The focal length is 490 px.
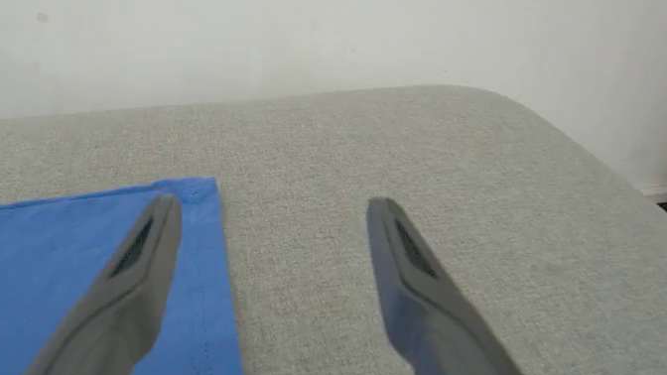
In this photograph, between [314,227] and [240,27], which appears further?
[240,27]

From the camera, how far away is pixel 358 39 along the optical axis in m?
0.54

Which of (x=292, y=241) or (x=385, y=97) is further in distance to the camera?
(x=385, y=97)

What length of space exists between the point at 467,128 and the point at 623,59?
1.284ft

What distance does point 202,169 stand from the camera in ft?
1.01

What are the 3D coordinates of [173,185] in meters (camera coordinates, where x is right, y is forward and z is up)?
(-0.093, 0.277, 0.002)

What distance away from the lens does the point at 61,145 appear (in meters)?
0.33

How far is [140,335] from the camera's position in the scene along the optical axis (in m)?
0.08

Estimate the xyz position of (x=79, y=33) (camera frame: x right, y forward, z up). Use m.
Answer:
(-0.246, 0.451, 0.151)

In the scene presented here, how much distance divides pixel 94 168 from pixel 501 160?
0.28m

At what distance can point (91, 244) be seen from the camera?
23.3 cm

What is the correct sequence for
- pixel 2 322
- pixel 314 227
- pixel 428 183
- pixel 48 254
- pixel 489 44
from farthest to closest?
pixel 489 44 > pixel 428 183 > pixel 314 227 > pixel 48 254 > pixel 2 322

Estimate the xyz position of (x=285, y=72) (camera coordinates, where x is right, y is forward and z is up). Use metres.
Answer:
(-0.053, 0.535, 0.127)

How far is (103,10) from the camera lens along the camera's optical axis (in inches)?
17.59

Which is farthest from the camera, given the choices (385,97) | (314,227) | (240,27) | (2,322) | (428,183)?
(240,27)

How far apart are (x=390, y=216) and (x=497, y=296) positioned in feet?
0.52

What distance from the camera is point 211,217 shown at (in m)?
0.26

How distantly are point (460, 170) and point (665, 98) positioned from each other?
0.55m

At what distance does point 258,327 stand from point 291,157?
0.15 meters

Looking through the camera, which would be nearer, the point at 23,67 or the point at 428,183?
the point at 428,183

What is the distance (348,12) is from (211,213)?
0.33 meters

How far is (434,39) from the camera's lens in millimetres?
564

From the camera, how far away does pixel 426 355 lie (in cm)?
8.0
